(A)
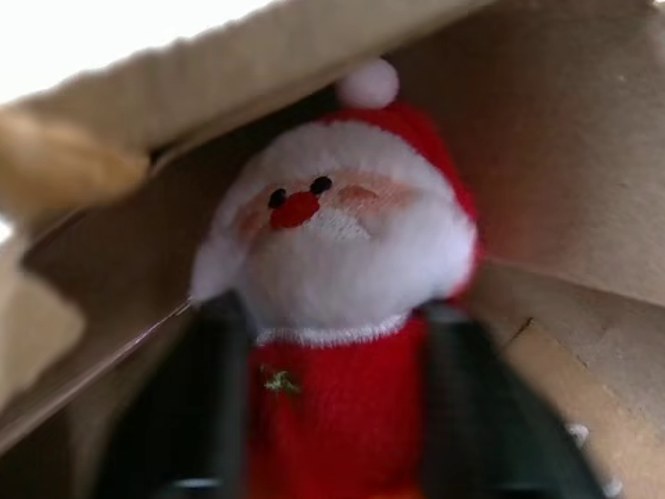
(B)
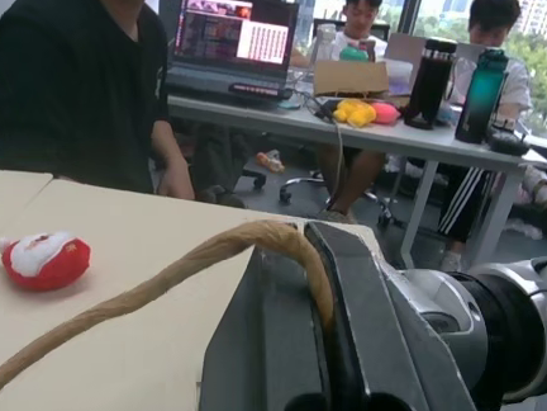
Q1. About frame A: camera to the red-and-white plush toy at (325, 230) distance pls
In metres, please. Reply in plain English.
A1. In camera coordinates, the red-and-white plush toy at (325, 230) has a depth of 0.089 m.

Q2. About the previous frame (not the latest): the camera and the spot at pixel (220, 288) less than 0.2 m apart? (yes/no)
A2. Yes.

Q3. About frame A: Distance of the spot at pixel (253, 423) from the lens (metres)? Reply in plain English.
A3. From the lens, the spot at pixel (253, 423) is about 0.085 m away.

